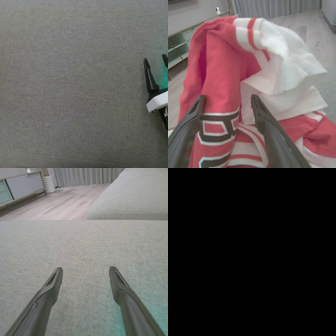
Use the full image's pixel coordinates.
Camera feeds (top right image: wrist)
viewer distance to the spot at (216, 132) (meters): 0.081
depth to the garment seen at (223, 65) (meters): 0.087
distant one of the spot at (191, 96), the spot at (169, 19): spot at (169, 19)
the spot at (177, 61) camera distance (meters): 1.422
